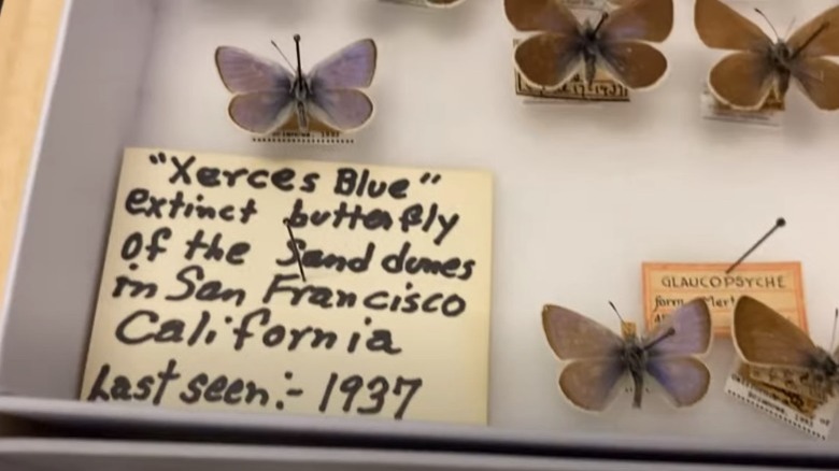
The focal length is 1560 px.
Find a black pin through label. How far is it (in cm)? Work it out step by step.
Position in the image: (295, 248)
Edge pixels: (286, 219), (304, 282)
Size in pixels = √((304 − 286)² + (282 − 219)²) = 66 px
Actual size ≈ 1.2 cm
Depth = focal length × actual size / size in pixels = 1560 × 1.2 / 66 = 28.4 cm
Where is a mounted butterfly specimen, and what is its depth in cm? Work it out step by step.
Position in the image: (630, 356)
Edge pixels: (557, 356), (710, 347)
Size in pixels = √((710 − 557)² + (356 − 347)²) = 153 px
Actual size ≈ 2.8 cm
Depth = focal length × actual size / size in pixels = 1560 × 2.8 / 153 = 28.5 cm
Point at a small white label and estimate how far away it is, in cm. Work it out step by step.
Position in the image: (782, 403)
Edge pixels: (728, 379), (830, 425)
Size in pixels = √((830 − 728)² + (425 − 379)²) = 112 px
Actual size ≈ 2.1 cm
Depth = focal length × actual size / size in pixels = 1560 × 2.1 / 112 = 29.2 cm
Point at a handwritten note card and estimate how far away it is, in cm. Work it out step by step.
Position in the image: (287, 326)
Edge pixels: (103, 281), (487, 294)
Size in pixels = √((487 − 103)² + (294 − 281)²) = 384 px
Actual size ≈ 7.1 cm
Depth = focal length × actual size / size in pixels = 1560 × 7.1 / 384 = 28.8 cm
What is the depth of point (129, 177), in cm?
29.5
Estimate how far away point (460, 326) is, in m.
0.288
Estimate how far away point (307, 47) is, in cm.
31.3
